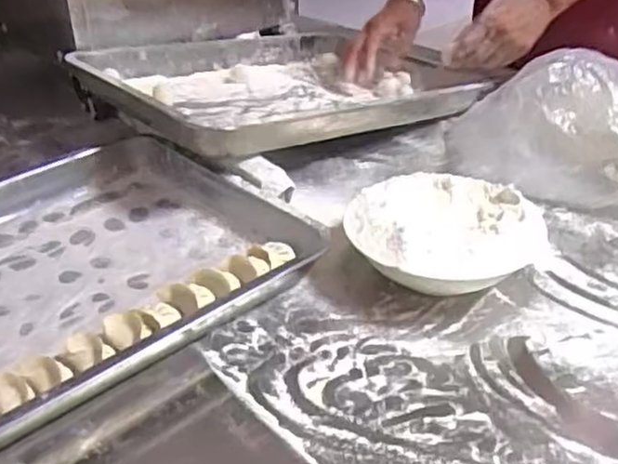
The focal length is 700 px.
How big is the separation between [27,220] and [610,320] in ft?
1.92

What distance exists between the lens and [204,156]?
0.75 m

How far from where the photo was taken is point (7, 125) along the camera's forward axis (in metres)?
0.99

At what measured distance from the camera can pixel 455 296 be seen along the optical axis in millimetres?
626

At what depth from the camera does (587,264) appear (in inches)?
26.17

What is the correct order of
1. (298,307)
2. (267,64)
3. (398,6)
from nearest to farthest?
1. (298,307)
2. (398,6)
3. (267,64)

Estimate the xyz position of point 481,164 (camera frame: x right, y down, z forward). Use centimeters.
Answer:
(19.8, -7.8, 82.7)

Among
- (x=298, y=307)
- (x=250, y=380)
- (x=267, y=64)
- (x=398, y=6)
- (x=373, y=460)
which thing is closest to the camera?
(x=373, y=460)

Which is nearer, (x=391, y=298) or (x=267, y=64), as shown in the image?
(x=391, y=298)

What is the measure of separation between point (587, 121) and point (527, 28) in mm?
228

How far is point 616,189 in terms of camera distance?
0.72 m

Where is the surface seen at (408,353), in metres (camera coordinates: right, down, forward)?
(0.079, 0.098, 0.570)

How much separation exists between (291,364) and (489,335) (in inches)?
6.47

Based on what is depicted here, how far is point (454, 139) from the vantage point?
36.19 inches

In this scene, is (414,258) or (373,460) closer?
(373,460)

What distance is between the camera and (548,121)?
2.300 ft

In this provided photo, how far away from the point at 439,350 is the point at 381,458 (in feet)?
0.41

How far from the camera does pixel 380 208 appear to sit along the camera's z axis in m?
0.66

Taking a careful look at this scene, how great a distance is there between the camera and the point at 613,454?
1.575 ft

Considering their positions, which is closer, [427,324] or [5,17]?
[427,324]

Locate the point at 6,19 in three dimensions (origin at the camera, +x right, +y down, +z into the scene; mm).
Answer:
(-540, -380, 1218)

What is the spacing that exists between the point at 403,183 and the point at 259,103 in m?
0.32

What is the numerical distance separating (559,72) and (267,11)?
2.073 feet
